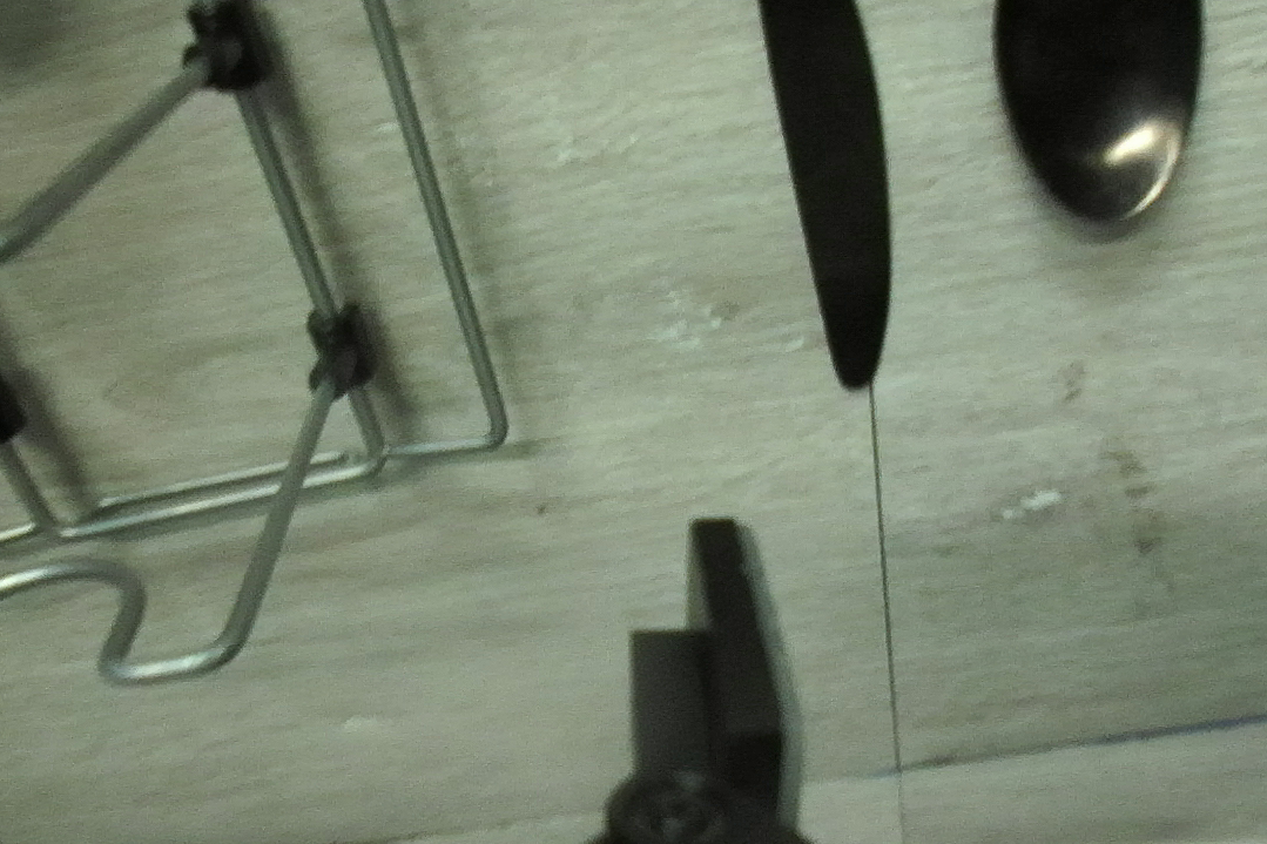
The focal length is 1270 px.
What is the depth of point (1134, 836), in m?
0.410
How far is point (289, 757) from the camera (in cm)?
38.3
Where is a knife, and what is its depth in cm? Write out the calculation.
Location: (835, 169)
Endpoints: (789, 165), (884, 146)
Size in the image = sqrt((884 - 789)^2 + (165 - 146)^2) = 97 px
Real size: about 2.1 cm
Depth = focal length * real size / size in the image = 1270 * 2.1 / 97 = 27.5 cm
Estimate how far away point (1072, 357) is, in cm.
31.2
